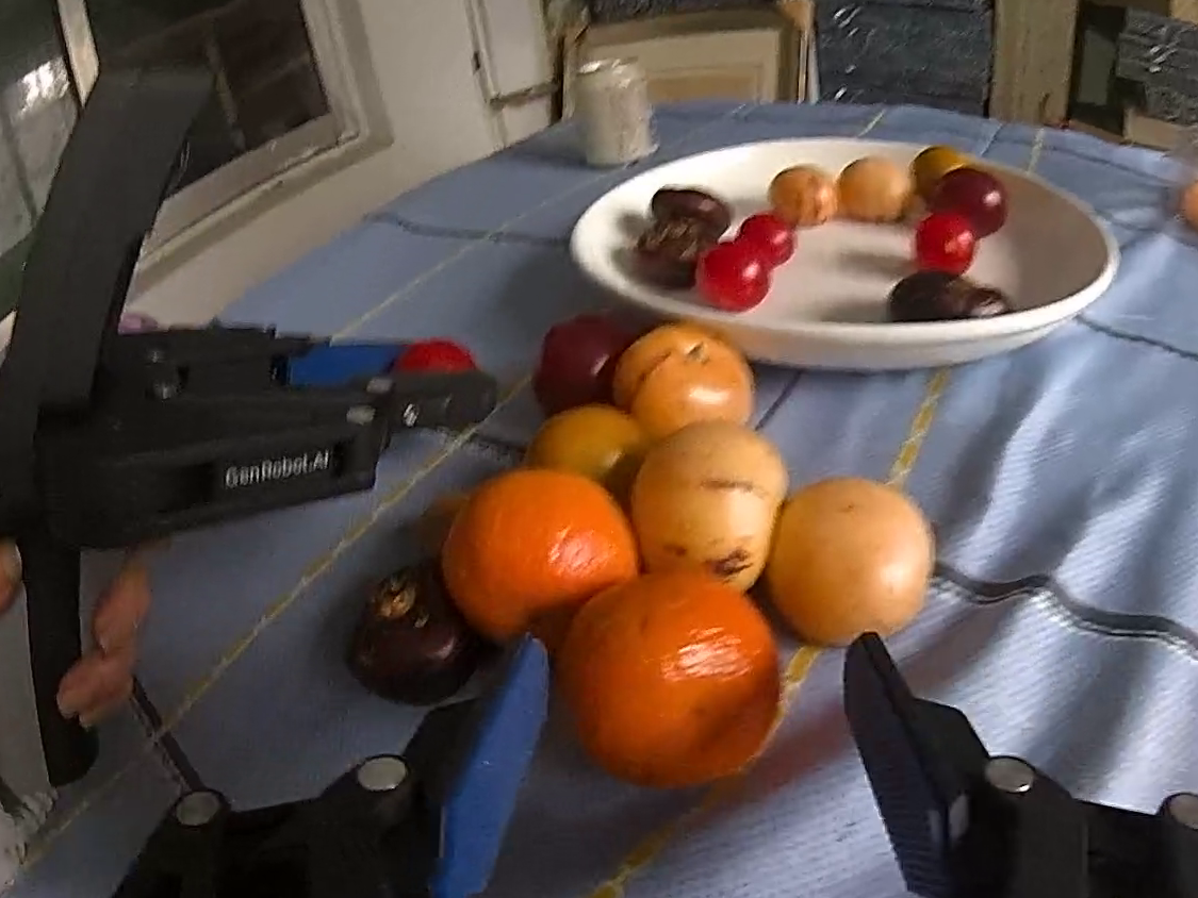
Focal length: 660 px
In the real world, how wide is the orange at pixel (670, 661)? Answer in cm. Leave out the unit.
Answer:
4.3
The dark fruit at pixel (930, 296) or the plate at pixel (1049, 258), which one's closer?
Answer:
dark fruit
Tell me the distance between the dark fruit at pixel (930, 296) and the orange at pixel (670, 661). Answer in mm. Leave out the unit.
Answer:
166
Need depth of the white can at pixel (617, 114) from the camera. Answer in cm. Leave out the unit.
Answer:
46.4
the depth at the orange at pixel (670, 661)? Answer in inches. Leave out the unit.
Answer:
4.7
